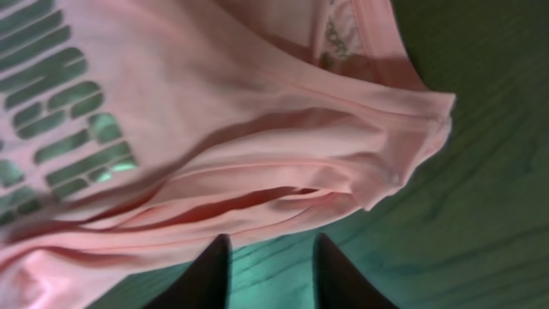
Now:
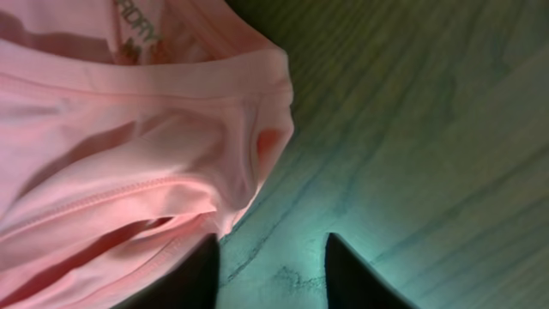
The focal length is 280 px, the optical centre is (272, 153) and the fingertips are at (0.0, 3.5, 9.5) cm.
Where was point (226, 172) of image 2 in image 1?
[382, 167]
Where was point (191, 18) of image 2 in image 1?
[374, 52]
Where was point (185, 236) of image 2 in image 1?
[321, 206]
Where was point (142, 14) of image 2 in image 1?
[339, 37]
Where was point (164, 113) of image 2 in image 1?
[338, 112]
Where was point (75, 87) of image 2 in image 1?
[283, 76]
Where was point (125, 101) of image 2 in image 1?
[311, 95]
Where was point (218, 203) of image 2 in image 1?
[356, 188]
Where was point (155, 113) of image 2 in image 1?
[330, 109]
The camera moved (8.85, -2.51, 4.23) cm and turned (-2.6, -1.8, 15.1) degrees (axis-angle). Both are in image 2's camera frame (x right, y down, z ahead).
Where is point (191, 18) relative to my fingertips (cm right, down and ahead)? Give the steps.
In image 1: (374, 52)
Lens distortion: small
Without the rotation = (374, 52) rotated by (2.6, 1.8, -15.1) degrees = (354, 11)
Shift in x = 354 - 191 = 163 px
Pixels from centre = 354 - 272 = 82 px
Depth = (focal length * move right - pixels from centre * move ahead) / shift = (280 * 8.85 - 82 * 4.23) / 163 = (2478 - 346.86) / 163 = 2131.14 / 163 = 13.1 cm
Right of the camera = (x - centre x) * depth / focal length = (191 - 272) * 13.1 / 280 = -3.8 cm
Down from the camera = (y - centre y) * depth / focal length = (18 - 153) * 13.1 / 280 = -6.3 cm
Offset = (right, down, depth) - fingertips = (-3.8, -6.3, 13.1) - (0.0, 3.5, 9.5) = (-3.8, -9.8, 3.6) cm
Between the fingers? no
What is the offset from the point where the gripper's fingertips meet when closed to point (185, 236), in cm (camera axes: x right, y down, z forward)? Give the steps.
In image 1: (321, 206)
Lens distortion: small
Without the rotation = (321, 206) rotated by (2.6, 1.8, -15.1) degrees = (340, 178)
Shift in x = 340 - 185 = 155 px
Pixels from centre = 340 - 272 = 68 px
Depth = (focal length * move right - pixels from centre * move ahead) / shift = (280 * 8.85 - 68 * 4.23) / 155 = (2478 - 287.64) / 155 = 2190.36 / 155 = 14.1 cm
Right of the camera = (x - centre x) * depth / focal length = (185 - 272) * 14.1 / 280 = -4.4 cm
Down from the camera = (y - centre y) * depth / focal length = (236 - 153) * 14.1 / 280 = 4.2 cm
Offset = (right, down, depth) - fingertips = (-4.4, 4.2, 14.1) - (0.0, 3.5, 9.5) = (-4.4, 0.7, 4.6) cm
Between the fingers? no
